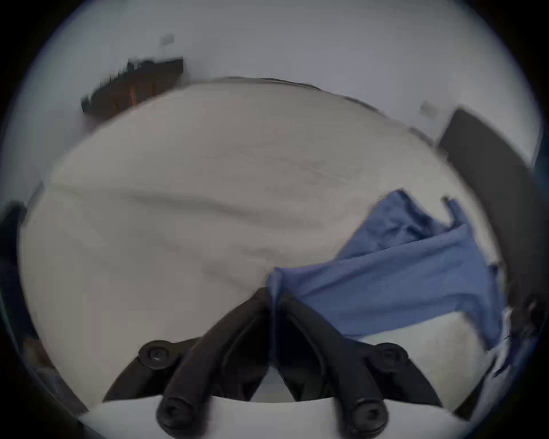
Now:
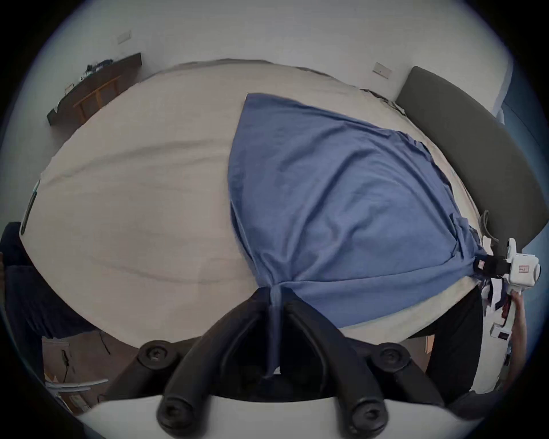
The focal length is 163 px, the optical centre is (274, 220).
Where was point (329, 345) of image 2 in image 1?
on the gripper
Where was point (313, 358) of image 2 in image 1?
on the gripper
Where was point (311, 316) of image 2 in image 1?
on the gripper
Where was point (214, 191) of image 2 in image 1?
hidden
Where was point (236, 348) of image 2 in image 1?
on the gripper
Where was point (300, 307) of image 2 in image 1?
on the gripper
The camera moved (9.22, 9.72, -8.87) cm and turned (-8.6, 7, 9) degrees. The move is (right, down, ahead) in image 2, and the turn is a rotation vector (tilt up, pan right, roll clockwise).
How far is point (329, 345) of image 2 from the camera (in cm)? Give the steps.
Match in image 1: it moves with the camera, so can't triangulate
Depth ≈ 5.0 cm
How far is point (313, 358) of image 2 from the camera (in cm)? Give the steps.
Match in image 1: it moves with the camera, so can't triangulate
Depth ≈ 5.2 cm
